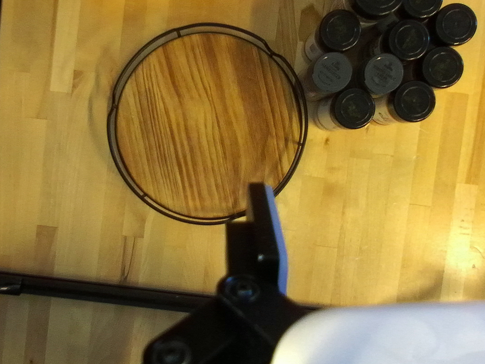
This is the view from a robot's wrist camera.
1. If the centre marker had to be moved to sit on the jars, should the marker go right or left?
right
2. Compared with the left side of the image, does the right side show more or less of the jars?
more
